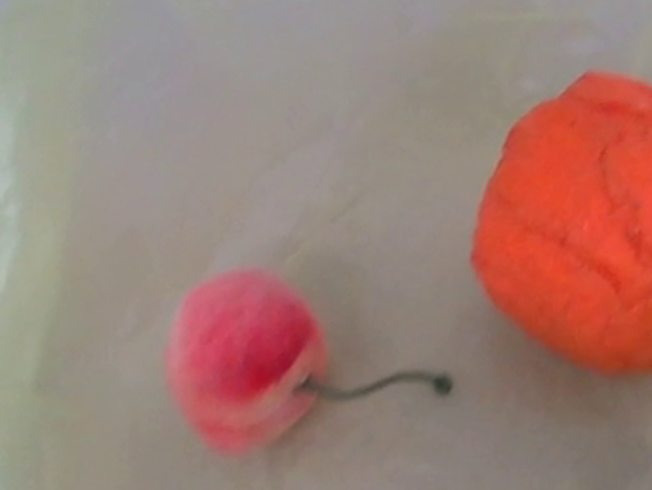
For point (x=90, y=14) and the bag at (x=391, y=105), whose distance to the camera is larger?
point (x=90, y=14)

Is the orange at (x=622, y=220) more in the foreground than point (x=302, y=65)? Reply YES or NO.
YES

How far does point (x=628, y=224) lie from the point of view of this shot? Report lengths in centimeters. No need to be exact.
roughly 14 centimeters

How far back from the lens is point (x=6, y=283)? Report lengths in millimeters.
roughly 254 millimeters

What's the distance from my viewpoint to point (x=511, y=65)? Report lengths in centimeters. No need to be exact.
roughly 24 centimeters

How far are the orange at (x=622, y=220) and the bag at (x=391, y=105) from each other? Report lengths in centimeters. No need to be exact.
roughly 12 centimeters

